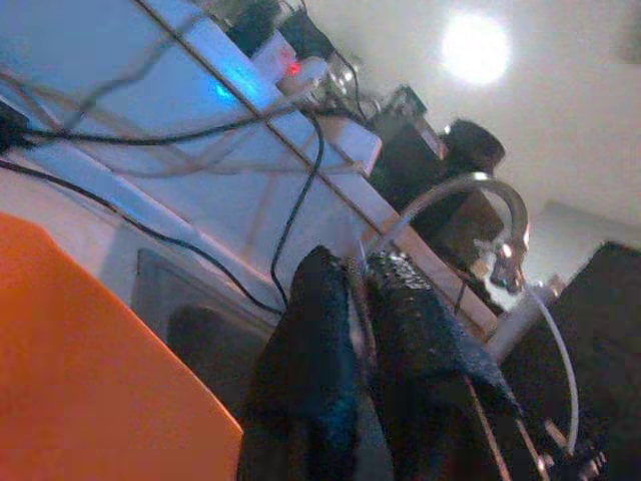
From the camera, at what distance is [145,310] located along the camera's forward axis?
0.350m

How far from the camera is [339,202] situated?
60.3 centimetres

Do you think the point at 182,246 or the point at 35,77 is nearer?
the point at 35,77

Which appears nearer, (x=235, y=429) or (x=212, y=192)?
(x=235, y=429)

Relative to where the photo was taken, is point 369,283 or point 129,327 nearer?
point 369,283

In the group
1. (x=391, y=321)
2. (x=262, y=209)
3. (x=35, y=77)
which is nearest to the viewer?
(x=391, y=321)

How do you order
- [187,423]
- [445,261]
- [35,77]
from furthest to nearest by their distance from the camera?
[445,261] > [35,77] > [187,423]

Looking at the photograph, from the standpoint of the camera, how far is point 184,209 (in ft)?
1.724

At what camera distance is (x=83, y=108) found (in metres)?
0.430

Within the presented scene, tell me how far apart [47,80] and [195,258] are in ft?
0.836

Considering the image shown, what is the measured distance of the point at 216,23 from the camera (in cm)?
44.0

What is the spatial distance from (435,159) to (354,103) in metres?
0.226

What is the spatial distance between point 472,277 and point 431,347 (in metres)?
0.751

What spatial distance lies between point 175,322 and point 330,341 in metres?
0.364

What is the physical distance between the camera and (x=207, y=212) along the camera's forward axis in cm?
53.8

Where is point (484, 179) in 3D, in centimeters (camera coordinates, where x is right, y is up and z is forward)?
(21.0, 8.5, 52.3)

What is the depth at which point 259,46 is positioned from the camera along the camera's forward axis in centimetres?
53.2

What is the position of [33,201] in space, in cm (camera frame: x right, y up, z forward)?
(-26.4, 4.0, 36.1)

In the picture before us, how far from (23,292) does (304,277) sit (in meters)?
0.153

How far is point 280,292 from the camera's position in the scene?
0.573 m

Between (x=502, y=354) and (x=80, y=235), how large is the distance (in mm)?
656

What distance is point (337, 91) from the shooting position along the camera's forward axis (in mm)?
589

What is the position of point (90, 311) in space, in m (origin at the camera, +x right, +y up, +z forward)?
(-0.107, -0.030, 0.183)
